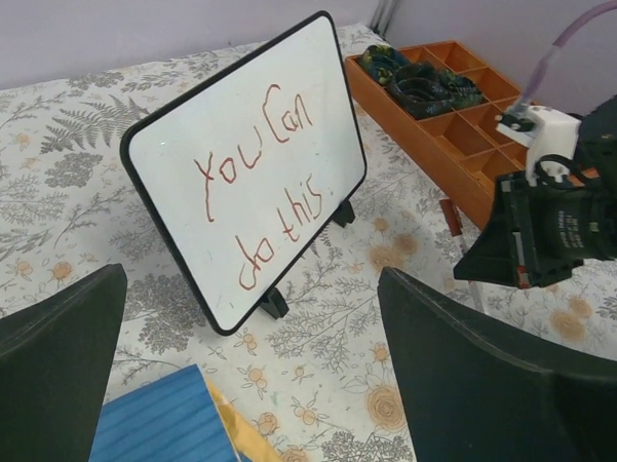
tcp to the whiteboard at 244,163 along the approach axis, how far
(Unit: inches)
Along where the gripper points, the separation between its tips and the whiteboard at 244,163 is 8 in.
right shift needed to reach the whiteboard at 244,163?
No
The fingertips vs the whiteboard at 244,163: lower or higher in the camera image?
In the camera image, the fingertips appear lower than the whiteboard at 244,163.
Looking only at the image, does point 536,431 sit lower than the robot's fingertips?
Yes.
